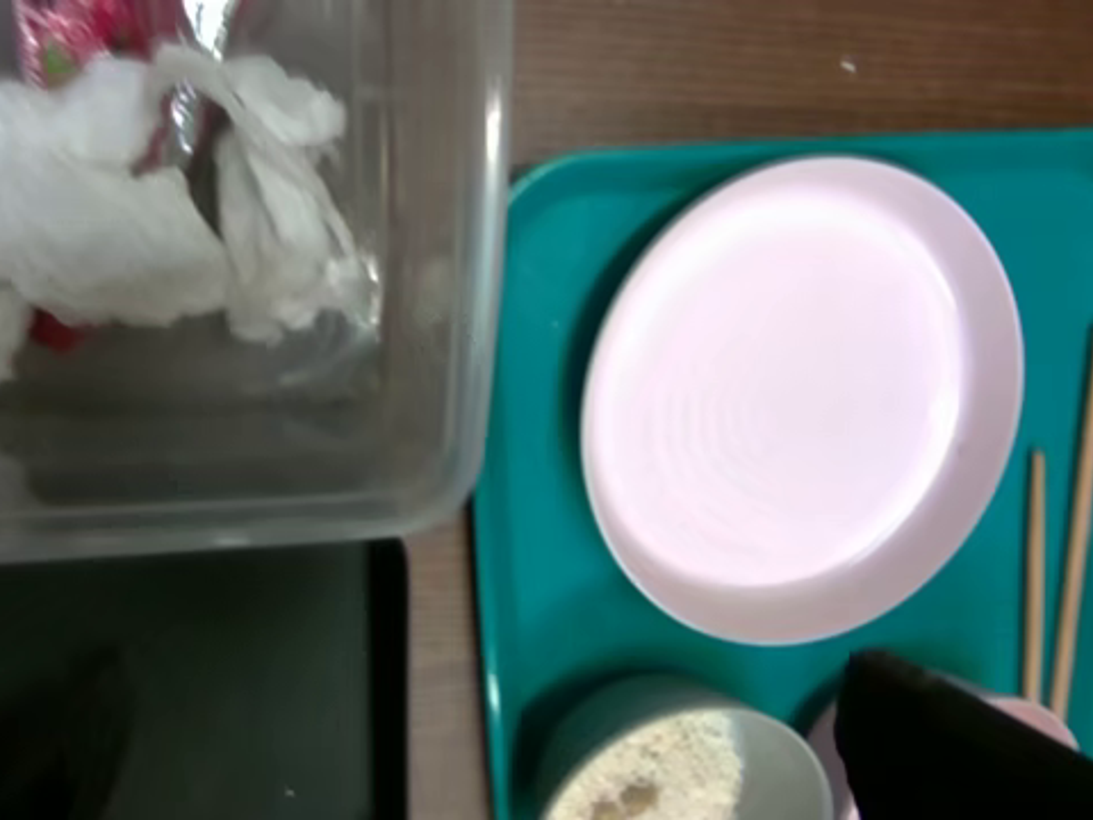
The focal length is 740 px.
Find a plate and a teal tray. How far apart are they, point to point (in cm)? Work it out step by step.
Plate: pixel (800, 406), depth ≈ 29.4 cm
Teal tray: pixel (1064, 192), depth ≈ 30.5 cm
Offset across the image ≈ 14.7 cm
Depth offset = 30.5 - 29.4 = 1.1 cm
Distance = sqrt(offset across the image^2 + depth offset^2) = sqrt(14.7^2 + 1.1^2) = 14.7 cm
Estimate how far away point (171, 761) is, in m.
0.273
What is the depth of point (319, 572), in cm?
27.1
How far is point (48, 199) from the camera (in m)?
0.188
